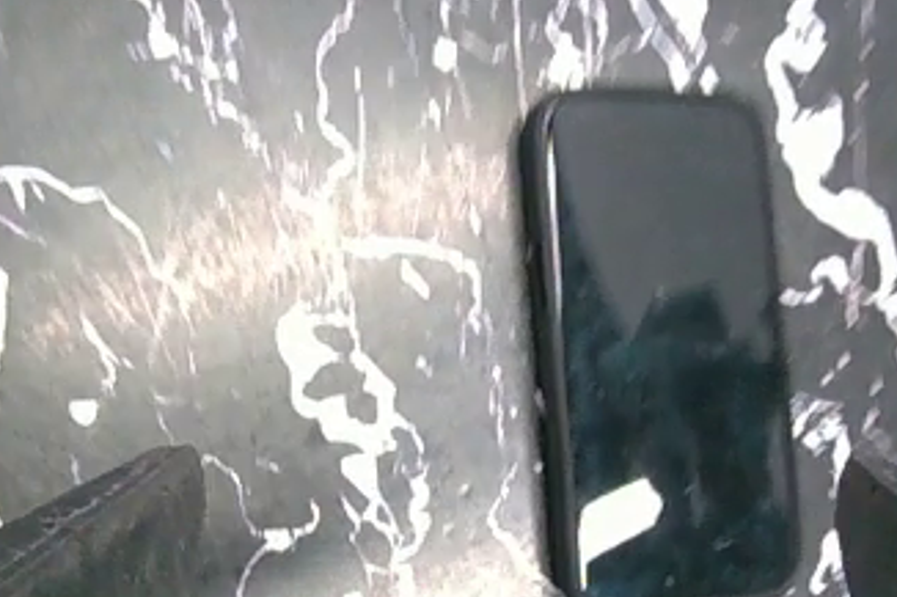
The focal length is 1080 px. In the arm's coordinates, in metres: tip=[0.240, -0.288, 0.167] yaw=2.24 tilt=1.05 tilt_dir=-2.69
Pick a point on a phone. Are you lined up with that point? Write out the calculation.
Phone: pixel (647, 196)
Spot straight below the gripper: (328, 490)
Error right in the image ≈ 0.086 m
Error up in the image ≈ 0.085 m
Image right, in the arm's axes = (cos(yaw), sin(yaw)) = (cos(2.24), sin(2.24)) = (-0.620, 0.784)
Image up, in the arm's axes = (-sin(yaw), cos(yaw)) = (-0.784, -0.620)
Move = error right × image right + error up × image up = 0.086 × (-0.620, 0.784) + 0.085 × (-0.784, -0.620) = (-0.120, 0.015) m
New position = tip + move = (0.240, -0.288) + (-0.120, 0.015) = (0.120, -0.273) m
Distance to move = √((-0.120)² + 0.015²) = 0.121 m
Lined up (within 0.02 m)? 0.121 ≥ 0.02, so no
